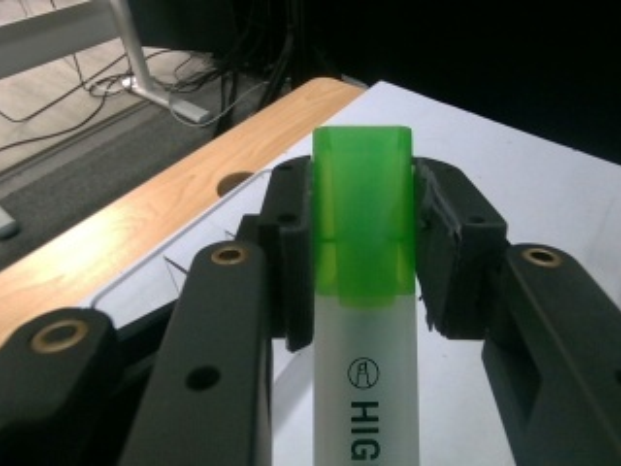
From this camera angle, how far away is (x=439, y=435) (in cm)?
24.5

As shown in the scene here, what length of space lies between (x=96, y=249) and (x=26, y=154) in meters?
1.467

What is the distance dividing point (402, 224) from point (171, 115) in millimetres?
1813

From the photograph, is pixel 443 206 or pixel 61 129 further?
pixel 61 129

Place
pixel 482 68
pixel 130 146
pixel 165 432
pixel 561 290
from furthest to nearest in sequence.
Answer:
1. pixel 130 146
2. pixel 482 68
3. pixel 561 290
4. pixel 165 432

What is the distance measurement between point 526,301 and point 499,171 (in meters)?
0.393

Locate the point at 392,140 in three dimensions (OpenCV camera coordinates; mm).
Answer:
(20, -23, 102)

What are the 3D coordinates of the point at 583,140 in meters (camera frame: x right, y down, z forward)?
(0.690, -0.233, 1.020)

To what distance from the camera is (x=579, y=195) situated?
0.394 metres

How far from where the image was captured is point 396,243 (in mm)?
100

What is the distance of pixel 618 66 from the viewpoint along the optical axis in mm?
891

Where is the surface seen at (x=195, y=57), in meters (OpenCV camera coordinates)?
(-0.576, -0.882, 2.131)

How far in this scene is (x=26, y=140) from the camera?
63.90 inches

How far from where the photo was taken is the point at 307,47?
1.423 m

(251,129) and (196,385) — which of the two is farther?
(251,129)

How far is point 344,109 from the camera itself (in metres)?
0.507

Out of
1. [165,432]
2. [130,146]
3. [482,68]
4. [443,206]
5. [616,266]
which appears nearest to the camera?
[165,432]

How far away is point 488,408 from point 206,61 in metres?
2.149

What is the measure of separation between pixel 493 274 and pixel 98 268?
14.18 inches

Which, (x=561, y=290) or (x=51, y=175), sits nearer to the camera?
(x=561, y=290)

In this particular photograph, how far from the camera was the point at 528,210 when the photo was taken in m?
0.378

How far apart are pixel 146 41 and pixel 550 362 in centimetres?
211.8

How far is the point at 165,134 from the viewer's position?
5.407 ft
